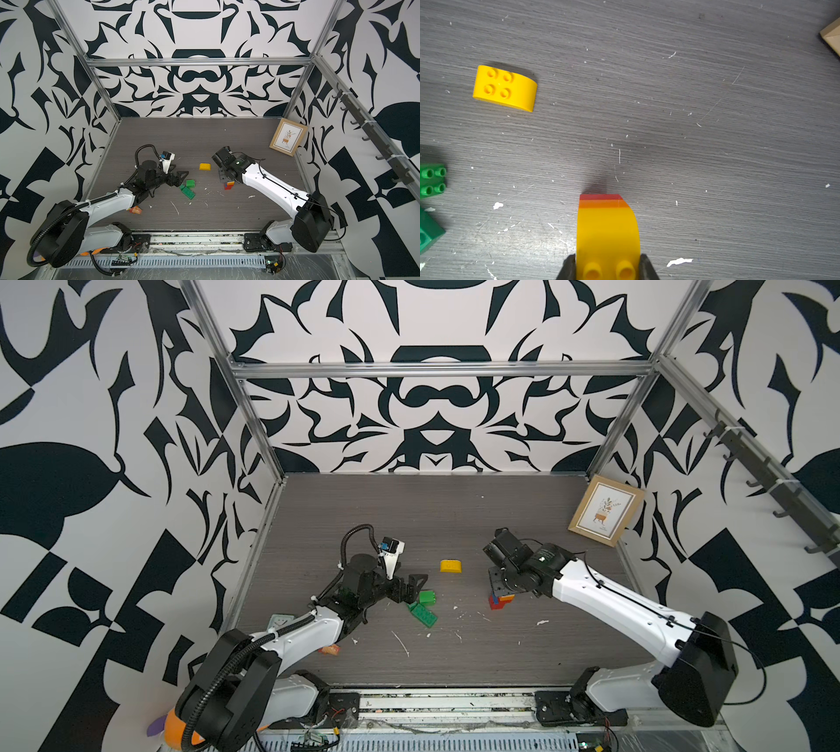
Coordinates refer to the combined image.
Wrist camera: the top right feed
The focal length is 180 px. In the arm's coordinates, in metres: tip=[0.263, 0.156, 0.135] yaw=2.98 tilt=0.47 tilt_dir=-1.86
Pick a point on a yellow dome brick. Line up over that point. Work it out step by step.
Yellow dome brick: pixel (607, 229)
Going straight down, the gripper lands at: (611, 263)
Offset right in the picture: about -0.002 m
Offset up in the picture: about 0.017 m
Picture right, in the arm's axes = (cos(yaw), sin(yaw)) = (cos(2.98), sin(2.98)) = (-0.987, 0.161)
Picture up, in the arm's axes = (-sin(yaw), cos(yaw)) = (-0.161, -0.987)
Move = offset right * picture right + offset up * picture up = -0.002 * (-0.987, 0.161) + 0.017 * (-0.161, -0.987) = (-0.001, -0.017) m
Goal = tip + move = (0.263, 0.156) + (-0.001, -0.017) = (0.262, 0.139) m
Distance to move = sqrt((-0.001)^2 + (-0.017)^2) = 0.017 m
Already lined up (within 0.02 m)? 0.017 < 0.02, so yes
